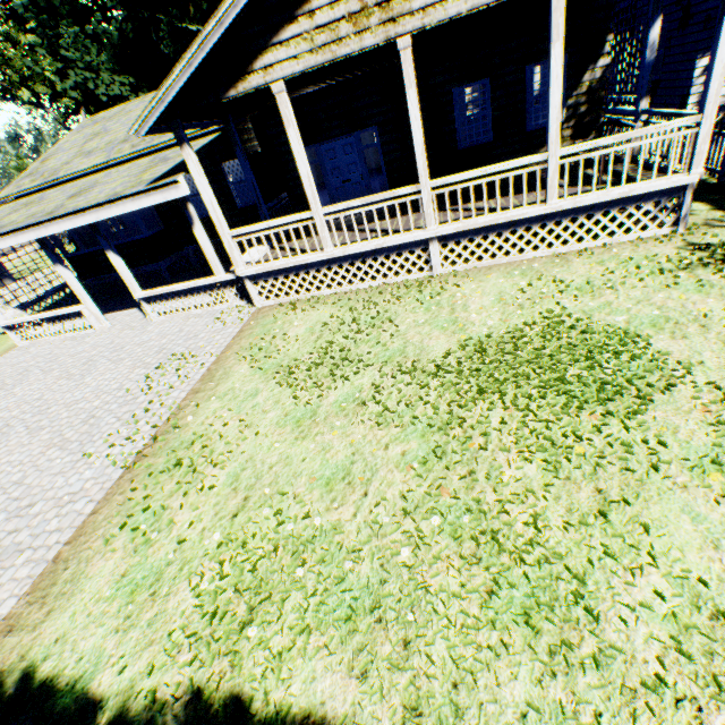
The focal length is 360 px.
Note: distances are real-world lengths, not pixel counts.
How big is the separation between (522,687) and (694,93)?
17.3 metres

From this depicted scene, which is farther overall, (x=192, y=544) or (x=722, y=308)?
(x=722, y=308)

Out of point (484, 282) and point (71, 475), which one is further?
point (484, 282)

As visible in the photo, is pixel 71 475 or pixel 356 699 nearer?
pixel 356 699

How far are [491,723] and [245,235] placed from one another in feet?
48.6

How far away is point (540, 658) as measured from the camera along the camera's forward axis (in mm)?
2645

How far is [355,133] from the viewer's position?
34.9ft

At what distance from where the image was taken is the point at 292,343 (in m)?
7.84

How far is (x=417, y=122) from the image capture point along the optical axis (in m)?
7.10

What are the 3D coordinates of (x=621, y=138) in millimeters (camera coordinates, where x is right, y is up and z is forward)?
(4867, 4207, 6816)

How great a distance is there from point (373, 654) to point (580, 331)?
510 cm

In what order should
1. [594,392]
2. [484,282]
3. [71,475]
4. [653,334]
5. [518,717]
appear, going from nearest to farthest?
[518,717], [594,392], [653,334], [71,475], [484,282]

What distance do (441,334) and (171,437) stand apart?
198 inches

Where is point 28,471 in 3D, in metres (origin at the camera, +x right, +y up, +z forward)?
(-5.88, -1.93, 6.39)

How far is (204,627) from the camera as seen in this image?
345 cm

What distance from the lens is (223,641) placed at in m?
3.30

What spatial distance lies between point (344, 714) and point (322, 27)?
941 centimetres

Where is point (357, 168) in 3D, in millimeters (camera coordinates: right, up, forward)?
(-158, 6004, 11203)

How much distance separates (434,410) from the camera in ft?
16.4

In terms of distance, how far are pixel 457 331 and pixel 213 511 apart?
4.80 metres

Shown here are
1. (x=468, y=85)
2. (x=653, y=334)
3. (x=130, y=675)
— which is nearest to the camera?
(x=130, y=675)

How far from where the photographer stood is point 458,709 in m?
2.57

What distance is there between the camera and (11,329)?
42.1ft
